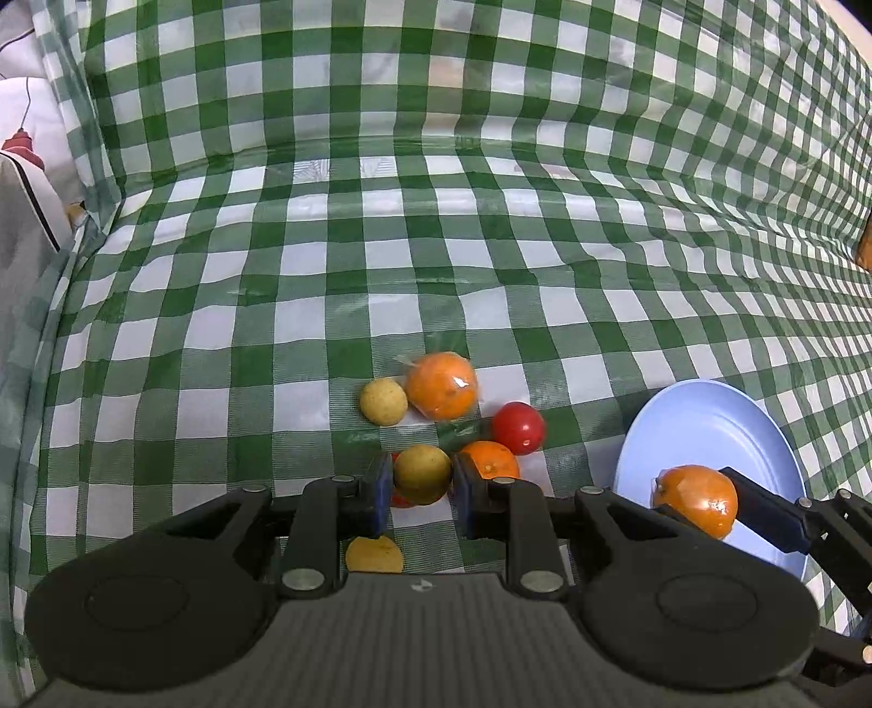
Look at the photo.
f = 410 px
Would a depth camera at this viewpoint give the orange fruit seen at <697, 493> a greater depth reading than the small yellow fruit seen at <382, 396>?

no

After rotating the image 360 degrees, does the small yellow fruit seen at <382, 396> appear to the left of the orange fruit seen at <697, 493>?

yes

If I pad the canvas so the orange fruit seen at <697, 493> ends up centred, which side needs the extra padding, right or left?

right

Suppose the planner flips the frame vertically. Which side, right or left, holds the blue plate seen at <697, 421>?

right

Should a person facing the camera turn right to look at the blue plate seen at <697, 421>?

no

